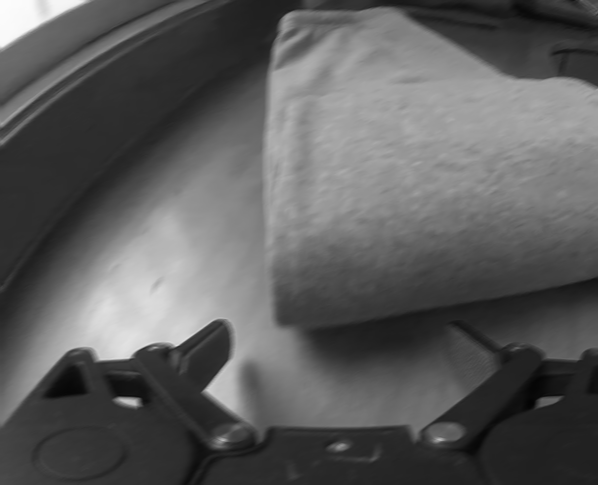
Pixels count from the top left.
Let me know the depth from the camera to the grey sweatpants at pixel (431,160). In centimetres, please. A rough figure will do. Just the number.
14
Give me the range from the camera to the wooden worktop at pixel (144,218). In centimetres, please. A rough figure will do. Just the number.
25
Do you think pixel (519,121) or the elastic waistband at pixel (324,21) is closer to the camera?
pixel (519,121)
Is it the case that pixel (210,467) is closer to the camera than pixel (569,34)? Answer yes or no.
Yes.
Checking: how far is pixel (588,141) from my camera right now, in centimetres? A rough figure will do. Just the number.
13
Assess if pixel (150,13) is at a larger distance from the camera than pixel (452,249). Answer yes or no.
Yes.
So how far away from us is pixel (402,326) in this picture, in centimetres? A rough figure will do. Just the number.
17
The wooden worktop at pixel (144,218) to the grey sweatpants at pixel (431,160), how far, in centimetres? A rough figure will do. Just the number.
20
